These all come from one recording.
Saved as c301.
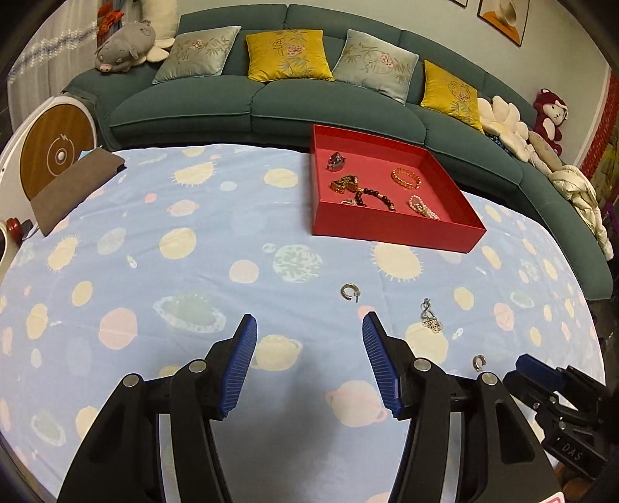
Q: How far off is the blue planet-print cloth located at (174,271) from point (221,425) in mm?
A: Around 153 mm, point to point.
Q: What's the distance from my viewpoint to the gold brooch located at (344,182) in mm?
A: Around 338 mm.
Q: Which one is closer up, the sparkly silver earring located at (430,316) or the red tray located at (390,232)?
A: Pretty sure it's the sparkly silver earring.
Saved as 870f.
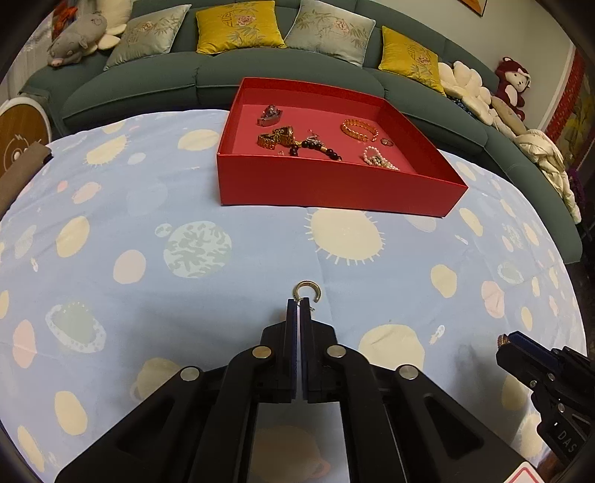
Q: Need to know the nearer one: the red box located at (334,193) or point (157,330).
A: Point (157,330) is the nearer one.
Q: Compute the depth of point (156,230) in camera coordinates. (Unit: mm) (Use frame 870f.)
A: I'd say 156 mm.
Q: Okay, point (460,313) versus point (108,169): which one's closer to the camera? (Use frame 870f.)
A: Pretty sure it's point (460,313).
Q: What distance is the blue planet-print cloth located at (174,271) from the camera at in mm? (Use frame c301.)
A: The blue planet-print cloth located at (174,271) sits about 215 mm away.
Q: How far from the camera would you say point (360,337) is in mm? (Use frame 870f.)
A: Approximately 138 mm.
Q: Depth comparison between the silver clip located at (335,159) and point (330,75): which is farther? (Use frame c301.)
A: Point (330,75) is further.
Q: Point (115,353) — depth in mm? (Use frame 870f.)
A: Somewhere near 100 mm.
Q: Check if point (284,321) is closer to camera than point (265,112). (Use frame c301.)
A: Yes.
